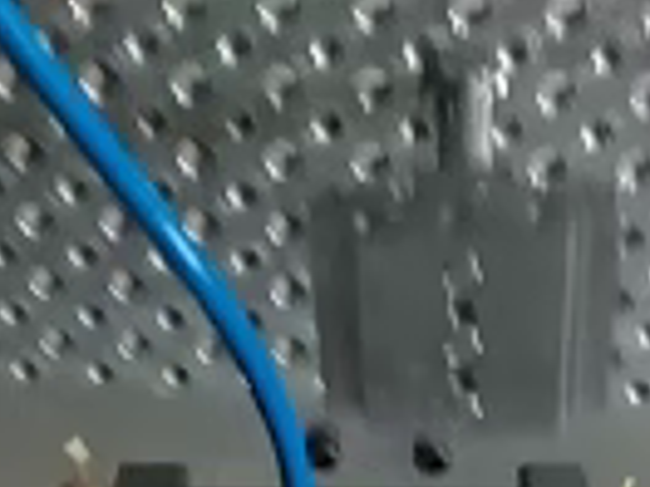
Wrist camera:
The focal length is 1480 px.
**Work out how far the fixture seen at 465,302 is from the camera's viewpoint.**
21.6 cm

